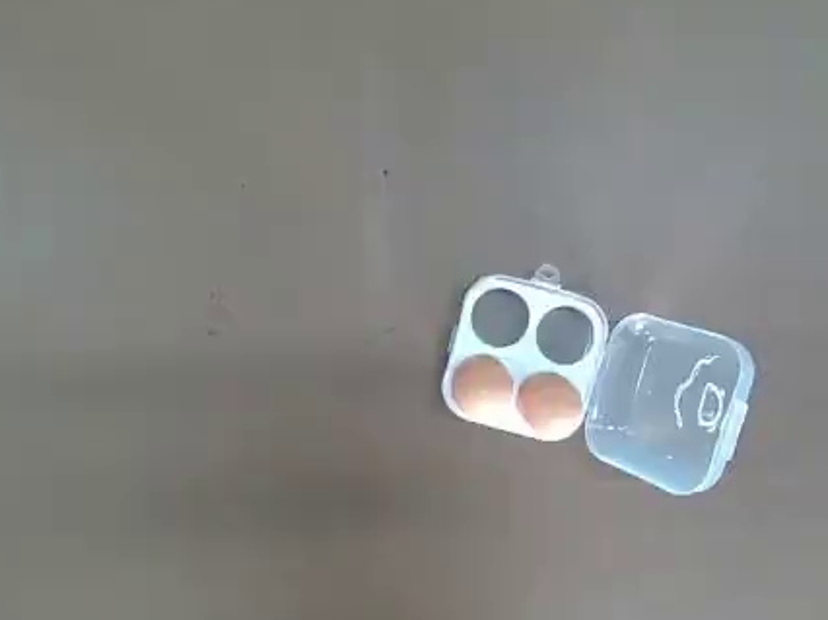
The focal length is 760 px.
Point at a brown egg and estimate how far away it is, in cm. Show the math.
Position in the image: (549, 401)
Edge pixels: (530, 376), (570, 431)
Apparent size = √((570 - 530)² + (431 - 376)²) = 68 px
True size ≈ 4.7 cm
Depth = focal length · true size / apparent size = 760 · 4.7 / 68 = 52.5 cm
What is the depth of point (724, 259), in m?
0.54
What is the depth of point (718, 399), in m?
0.46
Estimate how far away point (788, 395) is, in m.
0.55
